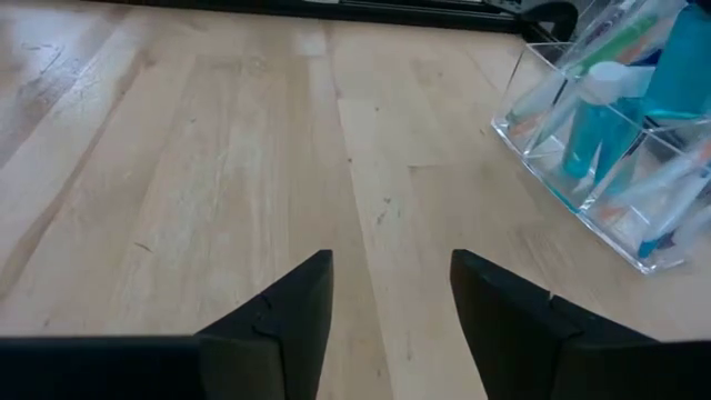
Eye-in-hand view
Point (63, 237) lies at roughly 0.206 m from the camera.
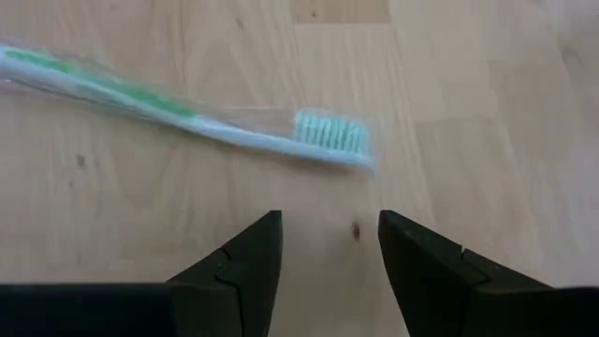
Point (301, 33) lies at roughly 0.131 m from the camera.
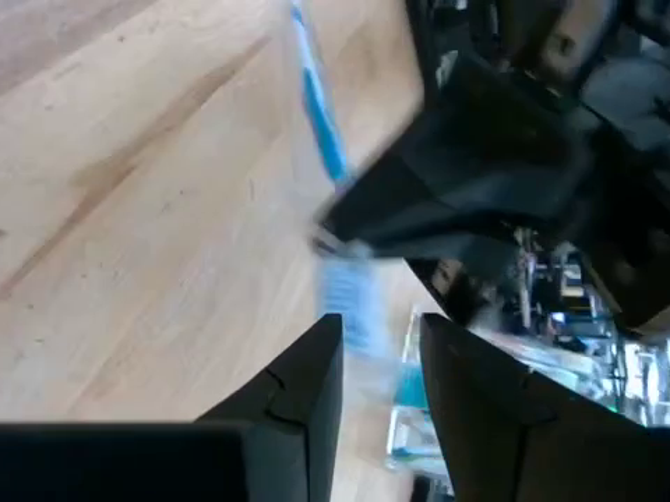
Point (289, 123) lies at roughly 0.300 m from the camera.
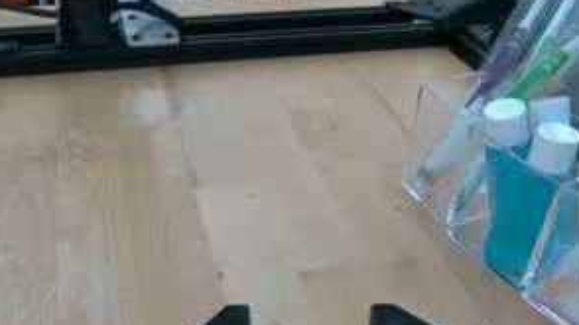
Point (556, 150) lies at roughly 0.339 m from the camera.
